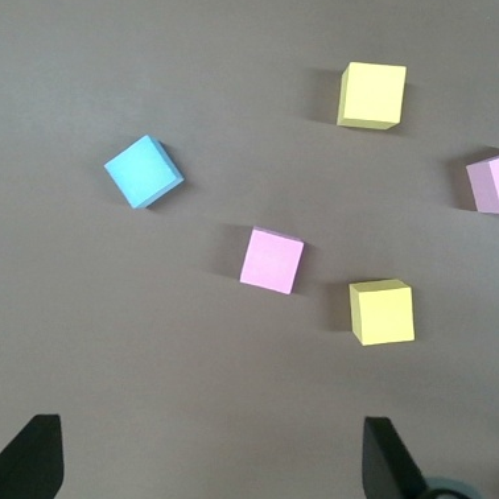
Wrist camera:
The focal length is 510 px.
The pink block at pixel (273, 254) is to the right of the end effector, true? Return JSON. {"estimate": true}
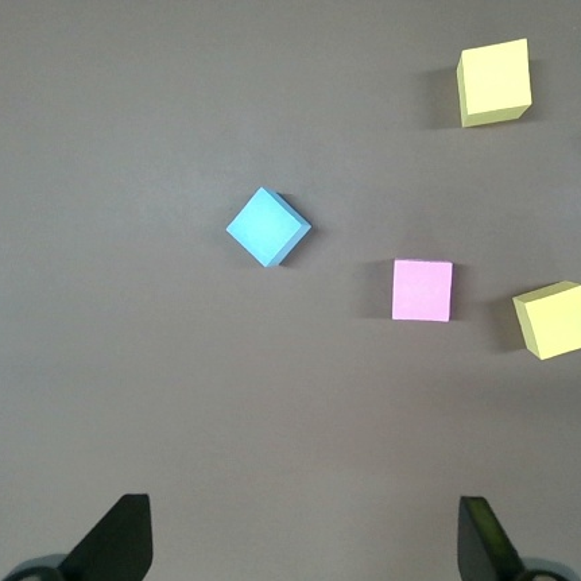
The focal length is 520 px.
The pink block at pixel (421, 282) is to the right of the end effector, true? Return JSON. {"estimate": true}
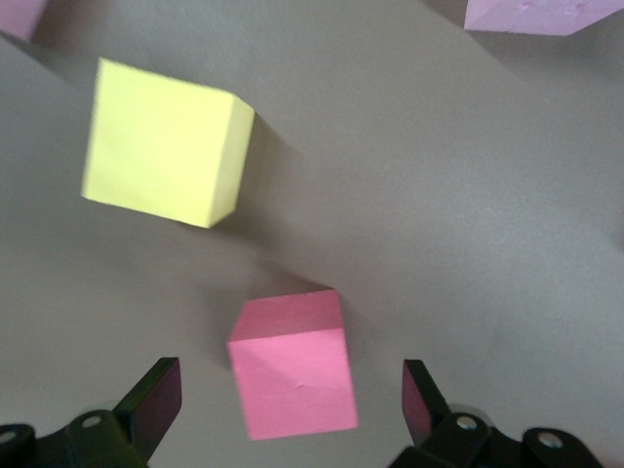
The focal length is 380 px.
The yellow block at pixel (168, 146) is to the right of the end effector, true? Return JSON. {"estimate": false}
